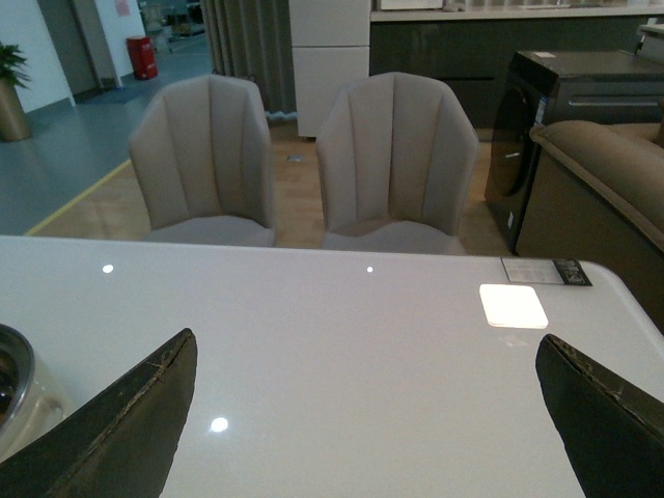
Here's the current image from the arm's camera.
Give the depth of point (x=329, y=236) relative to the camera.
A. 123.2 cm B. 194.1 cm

A.

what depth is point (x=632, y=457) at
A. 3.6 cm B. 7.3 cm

B.

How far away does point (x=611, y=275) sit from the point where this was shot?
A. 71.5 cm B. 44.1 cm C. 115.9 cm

A.

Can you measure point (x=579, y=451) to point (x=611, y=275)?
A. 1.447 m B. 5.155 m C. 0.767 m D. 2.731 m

C.

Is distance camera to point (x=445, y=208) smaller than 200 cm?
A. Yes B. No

A.

